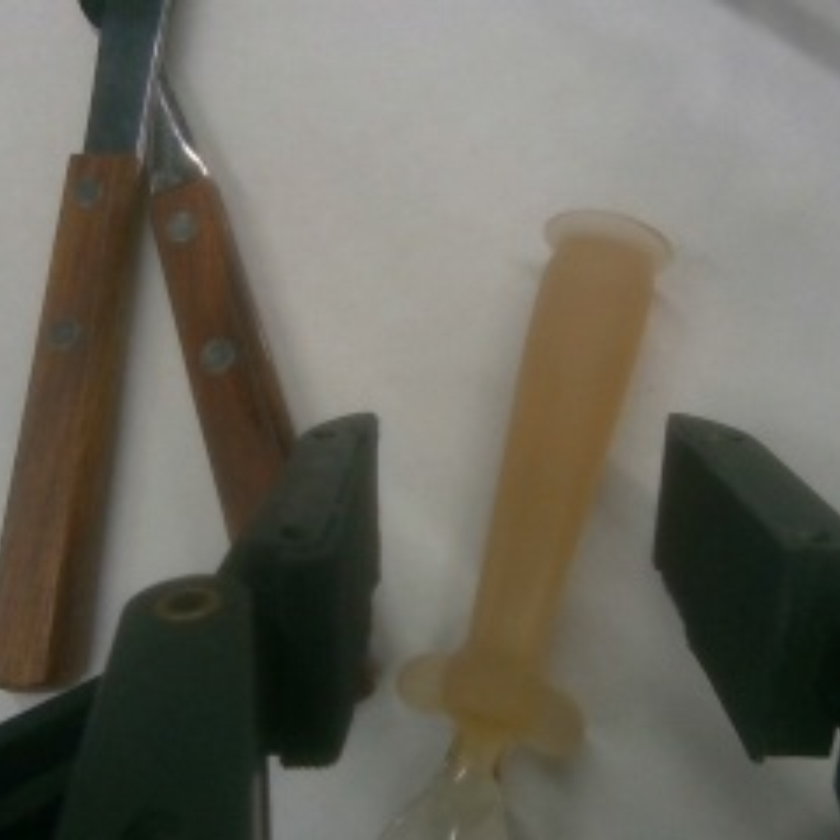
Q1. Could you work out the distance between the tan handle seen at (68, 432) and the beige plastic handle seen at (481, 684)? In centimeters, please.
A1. 8.6 cm

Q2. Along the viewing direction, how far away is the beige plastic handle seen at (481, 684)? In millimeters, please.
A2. 92 mm

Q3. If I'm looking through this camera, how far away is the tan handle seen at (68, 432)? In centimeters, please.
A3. 13.2 cm

